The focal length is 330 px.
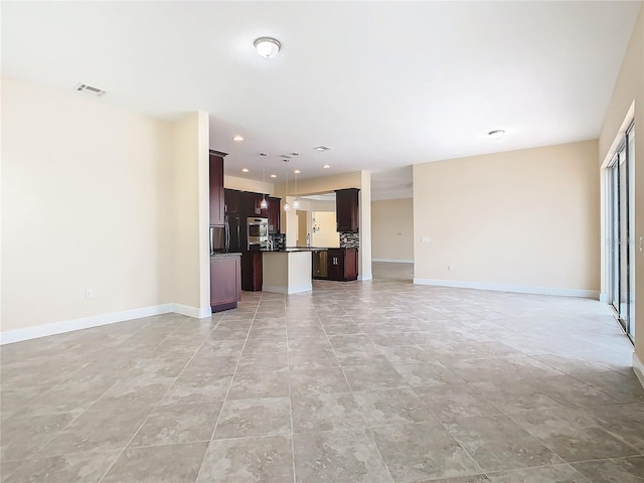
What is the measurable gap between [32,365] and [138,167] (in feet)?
9.42

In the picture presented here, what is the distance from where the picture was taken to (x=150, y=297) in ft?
16.2

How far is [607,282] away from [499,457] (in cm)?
588

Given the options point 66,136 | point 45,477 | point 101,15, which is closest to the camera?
point 45,477

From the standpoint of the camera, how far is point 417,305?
5648mm

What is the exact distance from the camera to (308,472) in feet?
5.32

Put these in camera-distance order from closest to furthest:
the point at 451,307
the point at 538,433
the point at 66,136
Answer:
the point at 538,433, the point at 66,136, the point at 451,307

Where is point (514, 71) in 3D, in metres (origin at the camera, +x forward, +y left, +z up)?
(3.57, -2.11, 1.86)

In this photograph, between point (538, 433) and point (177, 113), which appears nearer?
point (538, 433)

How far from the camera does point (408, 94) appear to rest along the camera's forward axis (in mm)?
4094

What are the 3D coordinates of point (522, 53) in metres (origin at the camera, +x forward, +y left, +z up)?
(3.21, -1.98, 1.85)

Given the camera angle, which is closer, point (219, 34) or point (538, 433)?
point (538, 433)

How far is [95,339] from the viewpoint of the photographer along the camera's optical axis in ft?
12.4

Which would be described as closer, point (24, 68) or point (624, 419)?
point (624, 419)

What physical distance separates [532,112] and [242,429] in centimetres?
541

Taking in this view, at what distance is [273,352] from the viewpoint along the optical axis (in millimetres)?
3332

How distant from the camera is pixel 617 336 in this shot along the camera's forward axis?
3.80 m

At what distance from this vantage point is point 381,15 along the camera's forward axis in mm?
2627

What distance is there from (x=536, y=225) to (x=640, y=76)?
176 inches

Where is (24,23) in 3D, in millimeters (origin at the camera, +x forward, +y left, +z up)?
(2711, 2477, 1815)

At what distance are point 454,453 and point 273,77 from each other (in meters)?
3.74

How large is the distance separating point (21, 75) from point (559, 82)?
6.10 m

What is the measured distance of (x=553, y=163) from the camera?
6.46m
